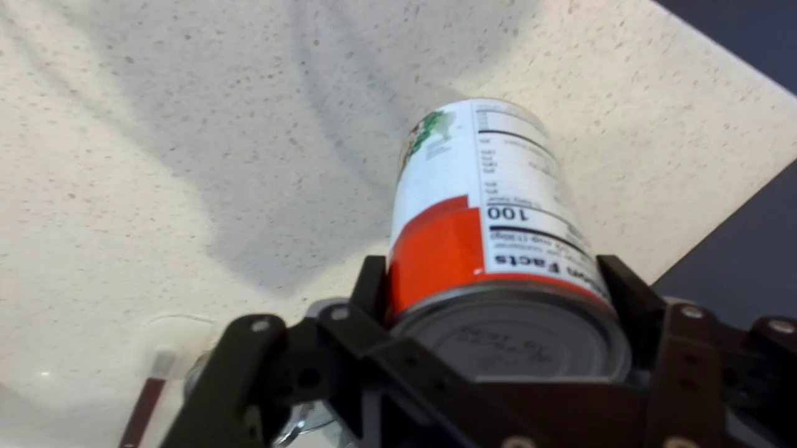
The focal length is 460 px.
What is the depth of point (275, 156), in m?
0.303
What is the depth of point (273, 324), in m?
0.111
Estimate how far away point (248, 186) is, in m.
0.316
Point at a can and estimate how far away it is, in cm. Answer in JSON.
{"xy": [502, 302], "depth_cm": 12.1}
